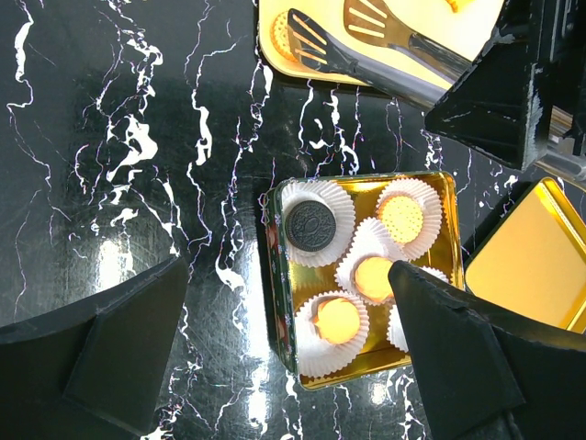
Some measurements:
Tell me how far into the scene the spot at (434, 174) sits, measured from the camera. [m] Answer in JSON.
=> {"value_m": 0.329}
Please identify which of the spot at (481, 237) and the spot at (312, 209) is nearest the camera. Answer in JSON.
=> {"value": "spot at (312, 209)"}
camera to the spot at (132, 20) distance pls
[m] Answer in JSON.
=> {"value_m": 0.304}
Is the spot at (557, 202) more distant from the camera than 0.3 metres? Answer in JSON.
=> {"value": true}
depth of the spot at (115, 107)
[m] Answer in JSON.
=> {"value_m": 0.297}
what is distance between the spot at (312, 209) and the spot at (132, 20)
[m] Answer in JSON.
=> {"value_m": 0.224}
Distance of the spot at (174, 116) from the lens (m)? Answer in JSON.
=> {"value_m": 0.311}
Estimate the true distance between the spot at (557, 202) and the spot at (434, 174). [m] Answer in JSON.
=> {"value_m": 0.214}
